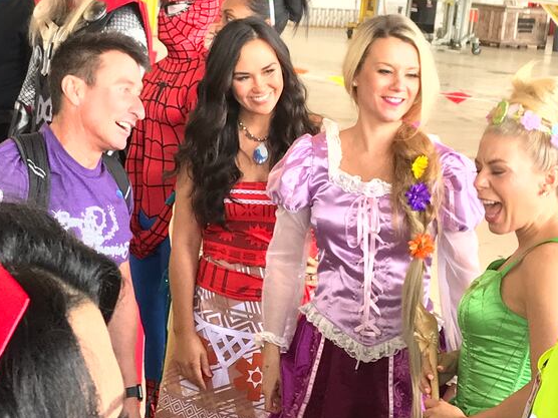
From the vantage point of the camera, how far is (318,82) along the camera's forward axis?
12.5 meters

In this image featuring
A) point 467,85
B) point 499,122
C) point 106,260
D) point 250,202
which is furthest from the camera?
point 467,85

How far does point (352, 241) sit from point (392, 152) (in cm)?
28

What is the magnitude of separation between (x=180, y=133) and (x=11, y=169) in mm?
1131

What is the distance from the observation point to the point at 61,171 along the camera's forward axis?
2.19 meters

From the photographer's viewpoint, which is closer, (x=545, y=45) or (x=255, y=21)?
(x=255, y=21)

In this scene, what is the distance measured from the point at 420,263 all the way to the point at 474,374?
0.31 meters

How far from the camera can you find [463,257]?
232 centimetres

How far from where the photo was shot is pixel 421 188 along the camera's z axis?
223 cm

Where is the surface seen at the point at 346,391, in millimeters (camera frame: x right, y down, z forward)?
(184, 495, 2367)

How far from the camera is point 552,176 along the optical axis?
1.95 m

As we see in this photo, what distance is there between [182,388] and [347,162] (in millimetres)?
1020

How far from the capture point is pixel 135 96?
7.80 ft

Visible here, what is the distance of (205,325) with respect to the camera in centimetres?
285

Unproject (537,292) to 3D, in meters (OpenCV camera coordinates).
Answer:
(0.53, 0.17, 1.78)

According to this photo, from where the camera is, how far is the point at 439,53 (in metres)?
16.8

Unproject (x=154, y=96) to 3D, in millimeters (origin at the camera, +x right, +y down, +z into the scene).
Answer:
(-454, -409, 3178)

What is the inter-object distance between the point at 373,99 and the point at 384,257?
0.43m

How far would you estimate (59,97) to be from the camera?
2.32 metres

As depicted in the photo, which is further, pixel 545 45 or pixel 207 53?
pixel 545 45

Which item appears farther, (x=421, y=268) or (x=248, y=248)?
(x=248, y=248)

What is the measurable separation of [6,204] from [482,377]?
4.27 ft

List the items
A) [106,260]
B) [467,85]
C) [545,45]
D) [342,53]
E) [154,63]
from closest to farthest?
[106,260], [154,63], [467,85], [342,53], [545,45]
